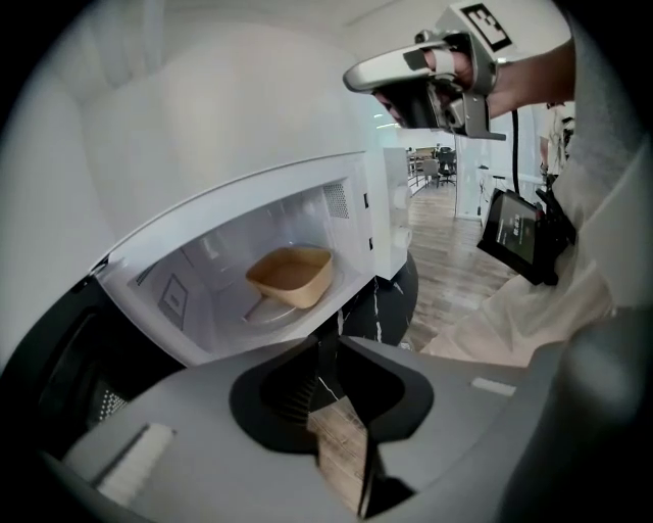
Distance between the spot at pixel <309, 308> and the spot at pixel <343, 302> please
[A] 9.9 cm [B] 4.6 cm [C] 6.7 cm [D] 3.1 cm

C

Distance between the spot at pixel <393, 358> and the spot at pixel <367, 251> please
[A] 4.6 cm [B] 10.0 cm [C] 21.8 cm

C

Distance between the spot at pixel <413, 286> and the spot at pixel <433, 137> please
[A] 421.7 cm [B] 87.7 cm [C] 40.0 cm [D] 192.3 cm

A

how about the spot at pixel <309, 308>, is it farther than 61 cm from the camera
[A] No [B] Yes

A

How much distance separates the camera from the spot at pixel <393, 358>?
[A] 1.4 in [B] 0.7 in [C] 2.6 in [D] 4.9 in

C

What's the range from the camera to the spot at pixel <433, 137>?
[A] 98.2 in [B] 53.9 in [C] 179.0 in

A

